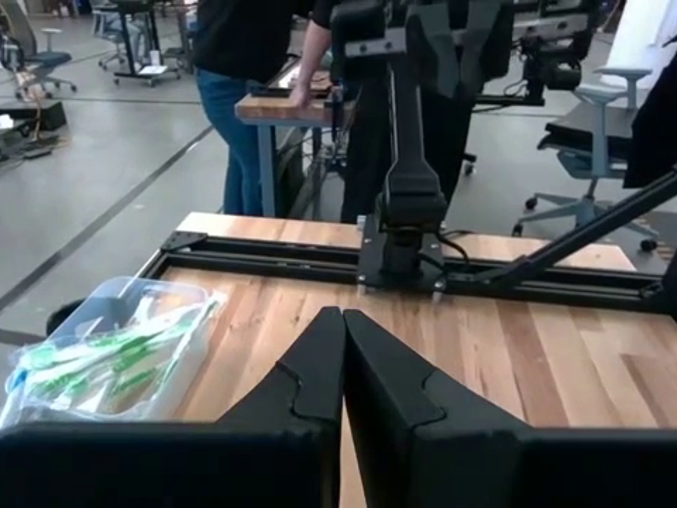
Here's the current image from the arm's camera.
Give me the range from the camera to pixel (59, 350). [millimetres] 435
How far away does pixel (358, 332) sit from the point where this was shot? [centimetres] 9.1
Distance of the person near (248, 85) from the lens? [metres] 1.832
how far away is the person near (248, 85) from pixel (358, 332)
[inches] 75.3
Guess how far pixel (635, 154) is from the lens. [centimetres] 210.6
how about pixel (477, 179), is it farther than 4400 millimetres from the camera no
